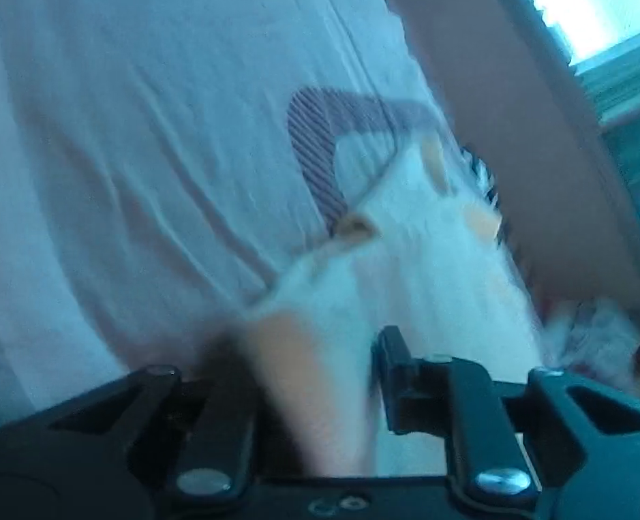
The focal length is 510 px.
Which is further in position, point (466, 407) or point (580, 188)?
point (580, 188)

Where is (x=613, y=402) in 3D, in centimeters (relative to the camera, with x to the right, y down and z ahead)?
(5.5, 2.8, 8.3)

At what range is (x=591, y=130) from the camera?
1643 mm

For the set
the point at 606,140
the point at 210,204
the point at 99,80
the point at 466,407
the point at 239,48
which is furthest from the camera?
the point at 606,140

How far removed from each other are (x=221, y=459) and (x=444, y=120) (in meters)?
0.404

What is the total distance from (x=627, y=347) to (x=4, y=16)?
1.685 m

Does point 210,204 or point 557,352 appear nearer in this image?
point 210,204

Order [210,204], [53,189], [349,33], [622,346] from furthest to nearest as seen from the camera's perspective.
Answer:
1. [622,346]
2. [349,33]
3. [210,204]
4. [53,189]

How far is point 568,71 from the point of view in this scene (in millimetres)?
1615

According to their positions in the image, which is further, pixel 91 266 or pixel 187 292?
pixel 187 292

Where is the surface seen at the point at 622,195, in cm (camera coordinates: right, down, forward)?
(113.4, -22.8, 165.3)

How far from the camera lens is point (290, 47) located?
23.0cm

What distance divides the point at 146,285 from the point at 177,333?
1.4 cm

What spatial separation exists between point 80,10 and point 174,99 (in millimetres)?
44

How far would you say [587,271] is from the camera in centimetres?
175.6

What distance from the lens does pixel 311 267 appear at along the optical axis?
0.169 meters

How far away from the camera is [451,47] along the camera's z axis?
1728 millimetres

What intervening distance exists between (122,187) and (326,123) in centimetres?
12.9

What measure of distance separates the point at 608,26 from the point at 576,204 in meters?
0.746

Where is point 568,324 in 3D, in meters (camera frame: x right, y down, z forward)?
(0.821, 0.226, 1.542)

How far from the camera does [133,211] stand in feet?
0.416

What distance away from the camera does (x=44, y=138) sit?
0.109 metres

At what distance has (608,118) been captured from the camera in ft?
5.399
